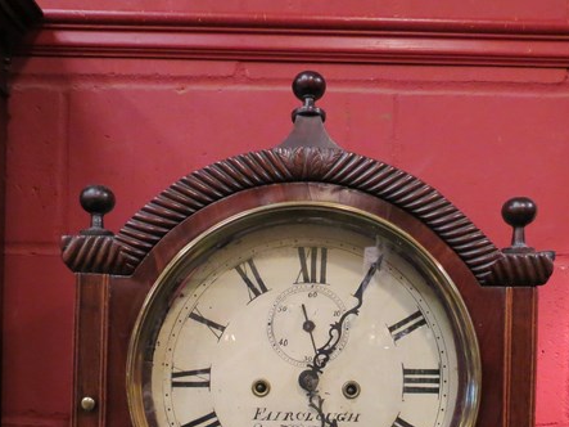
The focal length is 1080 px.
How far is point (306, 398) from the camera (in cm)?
109.0
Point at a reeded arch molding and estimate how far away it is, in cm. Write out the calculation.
Position in the image: (305, 167)
Edge pixels: (81, 198), (532, 210)
Apparent span = sqrt((532 - 81)^2 + (210 - 198)^2) = 451 px
Real span ≈ 44.7 cm
Depth = focal length * real span / apparent span = 1080 * 44.7 / 451 = 107.0 cm
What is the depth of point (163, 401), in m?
1.088
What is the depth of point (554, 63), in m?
1.354
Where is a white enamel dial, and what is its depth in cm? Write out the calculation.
Position in the image: (303, 378)
Edge pixels: (131, 407), (475, 350)
Apparent span = sqrt((475 - 131)^2 + (407 - 350)^2) = 349 px
Real span ≈ 35.4 cm
Depth = focal length * real span / apparent span = 1080 * 35.4 / 349 = 109.5 cm
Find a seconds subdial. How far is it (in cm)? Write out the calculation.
Position in the image: (305, 323)
Edge pixels: (281, 358), (328, 288)
Apparent span = sqrt((328 - 281)^2 + (358 - 288)^2) = 84 px
Real span ≈ 8.5 cm
Depth = focal length * real span / apparent span = 1080 * 8.5 / 84 = 109.3 cm
